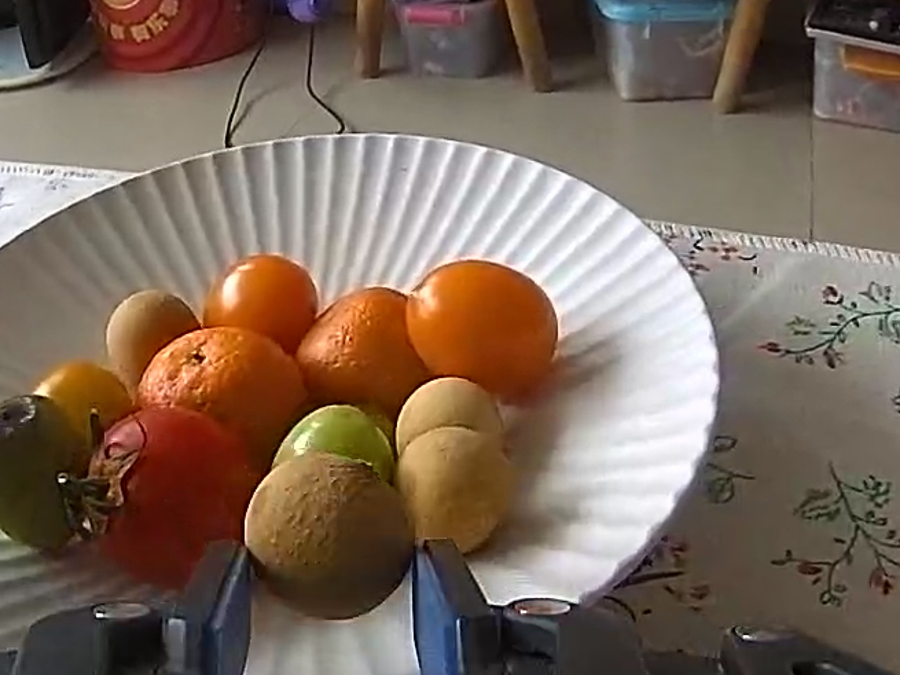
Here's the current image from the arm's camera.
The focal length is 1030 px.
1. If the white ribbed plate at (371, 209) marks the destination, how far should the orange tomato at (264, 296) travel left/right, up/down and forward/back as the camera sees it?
30 mm to the right, then 28 mm up, then 42 mm forward.
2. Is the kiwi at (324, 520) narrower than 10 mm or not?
No.
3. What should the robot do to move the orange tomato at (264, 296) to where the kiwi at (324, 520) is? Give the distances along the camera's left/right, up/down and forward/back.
16 mm to the right, then 35 mm down, then 129 mm back.
